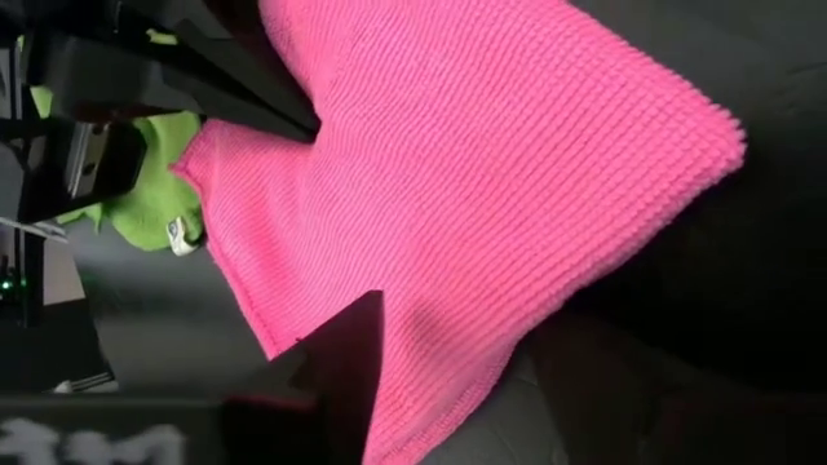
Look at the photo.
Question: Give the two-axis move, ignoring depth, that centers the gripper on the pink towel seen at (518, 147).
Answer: Right 0.013 m; up 0.041 m

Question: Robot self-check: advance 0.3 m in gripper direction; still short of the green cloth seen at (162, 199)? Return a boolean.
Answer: False

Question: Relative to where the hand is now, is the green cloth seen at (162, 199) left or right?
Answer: Left

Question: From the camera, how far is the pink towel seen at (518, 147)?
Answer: About 0.095 m

